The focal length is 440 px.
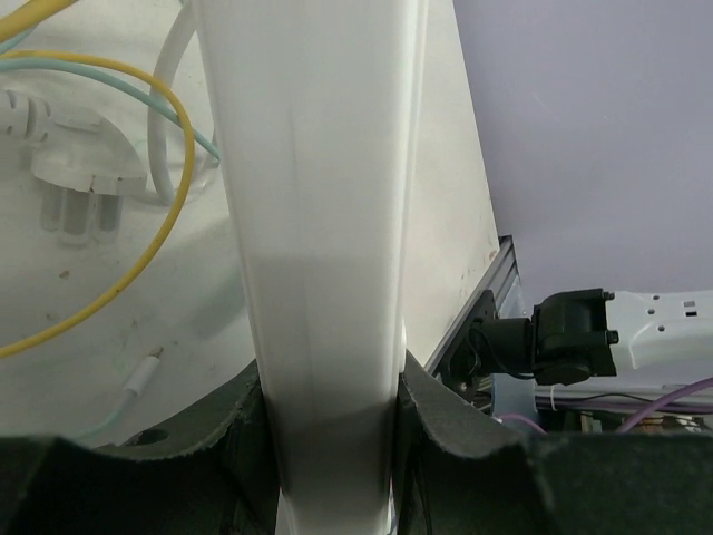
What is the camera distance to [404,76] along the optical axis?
58 millimetres

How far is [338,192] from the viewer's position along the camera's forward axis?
0.065 meters

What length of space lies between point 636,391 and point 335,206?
809 mm

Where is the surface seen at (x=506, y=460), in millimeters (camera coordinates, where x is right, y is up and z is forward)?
(13, -17, 40)

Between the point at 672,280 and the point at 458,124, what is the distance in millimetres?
419

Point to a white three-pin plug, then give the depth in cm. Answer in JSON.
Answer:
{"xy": [77, 166], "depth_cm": 16.0}

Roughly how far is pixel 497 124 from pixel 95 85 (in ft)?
2.076

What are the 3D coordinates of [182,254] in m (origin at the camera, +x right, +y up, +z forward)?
(-0.082, 0.007, 0.195)

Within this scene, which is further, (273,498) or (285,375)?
(273,498)

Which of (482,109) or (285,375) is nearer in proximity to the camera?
(285,375)

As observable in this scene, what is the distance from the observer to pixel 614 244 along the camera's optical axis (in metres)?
0.682

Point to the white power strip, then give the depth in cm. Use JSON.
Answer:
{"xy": [322, 223], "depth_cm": 6.8}

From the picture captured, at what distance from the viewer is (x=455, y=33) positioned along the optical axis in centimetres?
61.1

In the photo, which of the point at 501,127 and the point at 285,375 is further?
the point at 501,127

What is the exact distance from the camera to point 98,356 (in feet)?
0.524

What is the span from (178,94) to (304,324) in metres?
0.172

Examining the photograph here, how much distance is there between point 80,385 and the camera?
0.154m

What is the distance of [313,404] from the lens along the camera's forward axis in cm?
9.0

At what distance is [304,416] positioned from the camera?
0.092m
